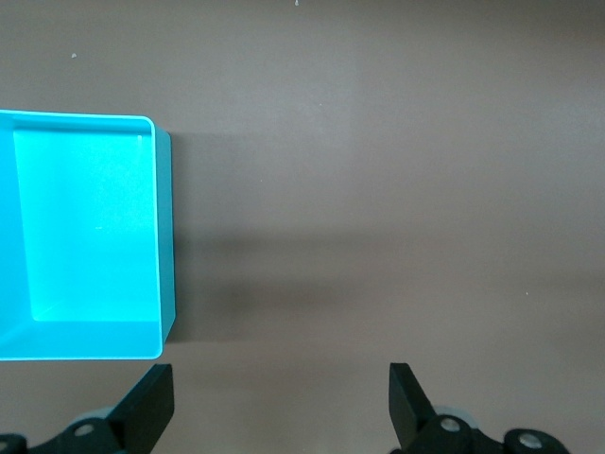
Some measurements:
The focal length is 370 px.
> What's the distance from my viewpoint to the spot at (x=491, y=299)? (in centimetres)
63.4 centimetres
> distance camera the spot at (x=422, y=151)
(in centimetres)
57.8 centimetres
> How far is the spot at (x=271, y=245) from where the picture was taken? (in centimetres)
58.7 centimetres
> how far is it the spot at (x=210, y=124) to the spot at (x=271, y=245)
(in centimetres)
20.7 centimetres
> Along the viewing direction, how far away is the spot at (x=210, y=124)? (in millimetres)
547 millimetres
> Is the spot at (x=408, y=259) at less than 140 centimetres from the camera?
Yes
